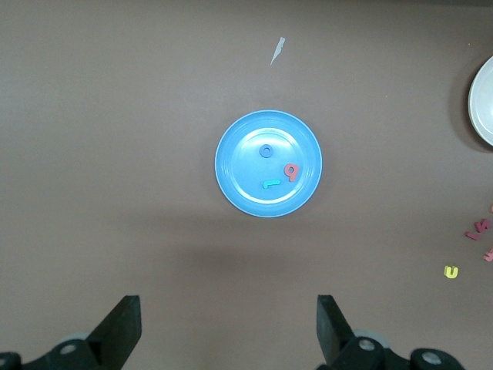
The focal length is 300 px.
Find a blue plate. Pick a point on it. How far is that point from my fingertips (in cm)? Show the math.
Where the fingertips would meet: pixel (230, 301), depth ≈ 16.4 cm
Blue plate: pixel (267, 154), depth ≈ 56.7 cm
Forward = object depth − fingertip depth = 56.7 − 16.4 = 40.3 cm
Right of the fingertips ≈ 4.6 cm
Down from the fingertips ≈ -12.6 cm
Straight-line distance = √(forward² + right² + down²) = √(40.3² + 4.6² + (-12.6)²) = 42.5 cm
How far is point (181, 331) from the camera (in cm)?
61.1
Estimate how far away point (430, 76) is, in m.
0.564
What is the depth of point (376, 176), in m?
0.584
